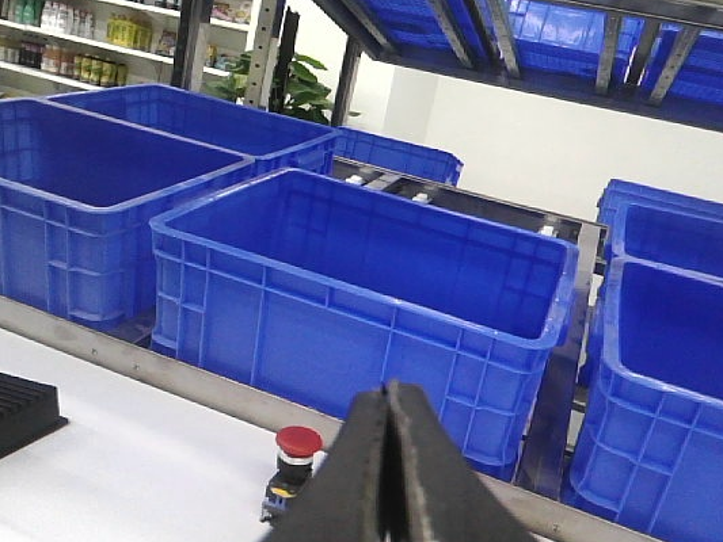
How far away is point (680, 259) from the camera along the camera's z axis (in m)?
1.109

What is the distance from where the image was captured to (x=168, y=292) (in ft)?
2.347

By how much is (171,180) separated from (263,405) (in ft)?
1.531

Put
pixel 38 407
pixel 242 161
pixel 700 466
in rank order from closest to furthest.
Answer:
pixel 700 466 → pixel 38 407 → pixel 242 161

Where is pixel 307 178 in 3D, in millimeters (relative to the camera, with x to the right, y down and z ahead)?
(-78, -133, 956)

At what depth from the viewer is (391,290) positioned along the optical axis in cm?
94.6

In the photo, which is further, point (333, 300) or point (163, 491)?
point (333, 300)

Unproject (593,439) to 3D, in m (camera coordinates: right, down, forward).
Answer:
(0.209, 0.152, 0.603)

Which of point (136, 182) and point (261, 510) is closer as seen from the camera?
point (261, 510)

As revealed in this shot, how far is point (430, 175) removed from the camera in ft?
7.602

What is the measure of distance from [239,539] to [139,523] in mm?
79

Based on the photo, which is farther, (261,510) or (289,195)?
(289,195)

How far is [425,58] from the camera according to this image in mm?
2463

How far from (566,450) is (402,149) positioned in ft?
5.745

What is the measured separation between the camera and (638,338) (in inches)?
33.85

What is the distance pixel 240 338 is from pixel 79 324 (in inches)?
8.21

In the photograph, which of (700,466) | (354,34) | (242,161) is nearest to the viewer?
(700,466)

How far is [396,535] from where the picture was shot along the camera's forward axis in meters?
0.097

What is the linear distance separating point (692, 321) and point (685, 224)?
331mm

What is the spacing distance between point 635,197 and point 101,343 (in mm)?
1417

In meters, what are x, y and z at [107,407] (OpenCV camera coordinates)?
(-0.255, 0.137, 0.687)

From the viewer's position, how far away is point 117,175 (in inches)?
41.83

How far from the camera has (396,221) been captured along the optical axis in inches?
36.32
